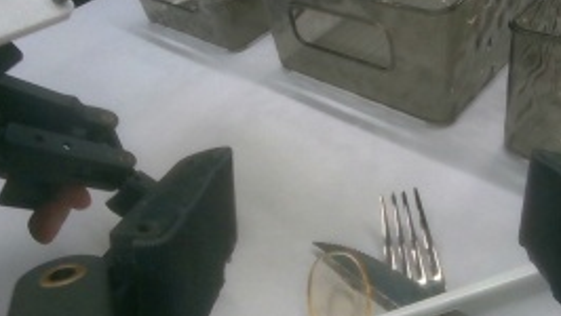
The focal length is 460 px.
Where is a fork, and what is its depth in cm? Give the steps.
Pixel: (410, 251)
Opposite edges: (385, 251), (430, 239)
Apparent span = sqrt((430 - 385)^2 + (251 - 239)^2) = 47 px
Physical span: about 2.2 cm
Distance = focal length * physical span / apparent span = 460 * 2.2 / 47 = 21.5 cm
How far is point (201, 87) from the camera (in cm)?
35.7
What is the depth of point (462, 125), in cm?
27.4
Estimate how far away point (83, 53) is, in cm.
43.7
